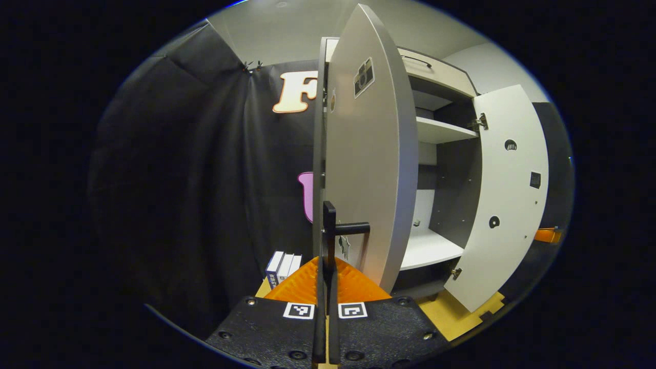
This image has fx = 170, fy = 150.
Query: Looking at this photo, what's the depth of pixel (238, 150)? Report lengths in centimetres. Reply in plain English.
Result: The depth is 70 cm.
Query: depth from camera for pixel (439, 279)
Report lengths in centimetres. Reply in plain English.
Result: The camera is 45 cm from pixel (439, 279).
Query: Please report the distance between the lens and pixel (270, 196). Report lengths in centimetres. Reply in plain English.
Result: Somewhere near 76 cm.
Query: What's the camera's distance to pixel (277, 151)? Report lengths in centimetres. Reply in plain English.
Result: It's roughly 73 cm from the lens.
